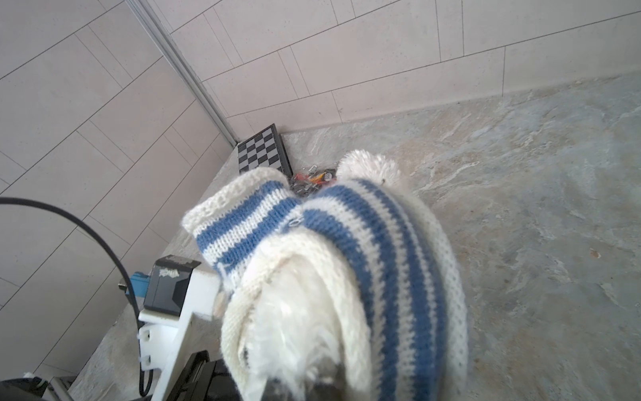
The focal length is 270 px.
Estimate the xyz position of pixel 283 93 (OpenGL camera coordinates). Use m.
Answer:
(-0.105, 0.268, -0.721)

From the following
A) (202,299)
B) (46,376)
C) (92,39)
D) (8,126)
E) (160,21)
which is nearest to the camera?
(202,299)

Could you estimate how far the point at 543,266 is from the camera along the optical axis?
33.4cm

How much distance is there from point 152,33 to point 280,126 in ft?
1.343

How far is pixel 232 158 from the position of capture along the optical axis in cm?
81.5

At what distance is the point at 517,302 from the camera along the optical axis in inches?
12.59

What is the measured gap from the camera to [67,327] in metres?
0.529

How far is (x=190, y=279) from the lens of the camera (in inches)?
6.37

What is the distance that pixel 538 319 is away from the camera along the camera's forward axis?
304 mm

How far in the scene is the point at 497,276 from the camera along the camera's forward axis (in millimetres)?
343

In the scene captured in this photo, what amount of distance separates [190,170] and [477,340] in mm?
779

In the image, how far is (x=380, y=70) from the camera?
599 mm

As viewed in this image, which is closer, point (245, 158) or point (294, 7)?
point (294, 7)

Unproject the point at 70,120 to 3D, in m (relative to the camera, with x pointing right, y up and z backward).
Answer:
(-0.558, 0.168, -0.542)

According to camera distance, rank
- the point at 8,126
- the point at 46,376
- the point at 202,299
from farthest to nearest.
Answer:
the point at 46,376 > the point at 8,126 > the point at 202,299

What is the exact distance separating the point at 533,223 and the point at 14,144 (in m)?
0.883

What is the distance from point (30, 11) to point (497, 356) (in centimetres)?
94.1

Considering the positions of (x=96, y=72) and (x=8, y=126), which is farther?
(x=96, y=72)

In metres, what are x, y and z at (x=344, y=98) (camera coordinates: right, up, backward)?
(0.052, 0.232, -0.673)

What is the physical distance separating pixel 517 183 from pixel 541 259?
0.113 metres

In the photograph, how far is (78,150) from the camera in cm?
55.4

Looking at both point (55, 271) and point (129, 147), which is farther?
point (129, 147)

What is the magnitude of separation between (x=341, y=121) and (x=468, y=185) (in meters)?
0.374
